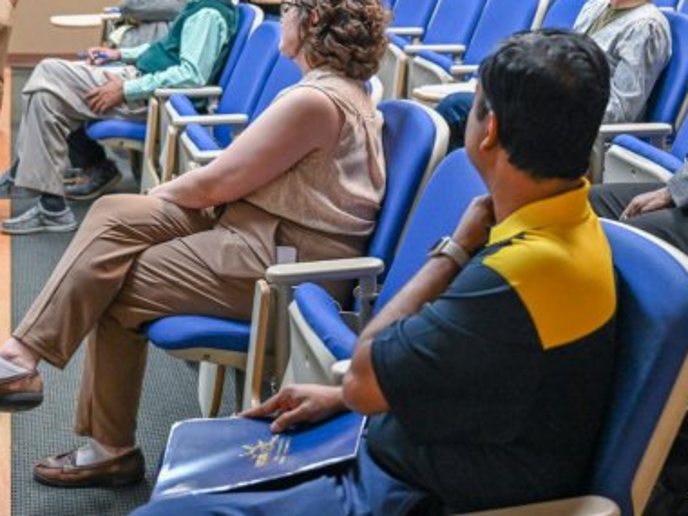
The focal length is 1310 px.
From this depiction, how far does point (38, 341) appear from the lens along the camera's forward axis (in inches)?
94.6

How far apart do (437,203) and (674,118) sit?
4.30 feet

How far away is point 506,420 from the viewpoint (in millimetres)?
1350

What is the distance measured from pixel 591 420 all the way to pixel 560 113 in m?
0.34

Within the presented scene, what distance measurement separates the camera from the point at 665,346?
1.33 metres

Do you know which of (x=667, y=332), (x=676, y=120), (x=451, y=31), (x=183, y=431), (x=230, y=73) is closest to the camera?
(x=667, y=332)

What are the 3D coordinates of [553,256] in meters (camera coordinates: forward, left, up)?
(1.35, -0.22, 0.00)

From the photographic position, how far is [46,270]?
160 inches

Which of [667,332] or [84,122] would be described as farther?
[84,122]

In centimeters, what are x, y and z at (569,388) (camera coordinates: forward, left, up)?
(136, -24, -14)

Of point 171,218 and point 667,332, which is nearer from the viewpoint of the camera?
point 667,332

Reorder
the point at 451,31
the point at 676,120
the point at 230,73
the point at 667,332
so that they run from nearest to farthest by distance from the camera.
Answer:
the point at 667,332
the point at 676,120
the point at 230,73
the point at 451,31

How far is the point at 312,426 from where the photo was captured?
1.70m

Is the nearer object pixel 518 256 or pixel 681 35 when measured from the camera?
pixel 518 256

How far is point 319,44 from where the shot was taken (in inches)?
96.9

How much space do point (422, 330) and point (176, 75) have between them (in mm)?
2956

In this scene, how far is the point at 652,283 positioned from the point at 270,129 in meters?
1.13

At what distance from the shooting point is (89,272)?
94.3 inches

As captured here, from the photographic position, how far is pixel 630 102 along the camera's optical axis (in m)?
3.23

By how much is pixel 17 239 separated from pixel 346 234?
7.34 feet

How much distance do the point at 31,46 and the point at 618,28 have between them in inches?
244

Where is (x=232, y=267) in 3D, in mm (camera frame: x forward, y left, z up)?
(2386, 195, -16)

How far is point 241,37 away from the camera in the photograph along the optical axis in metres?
4.15
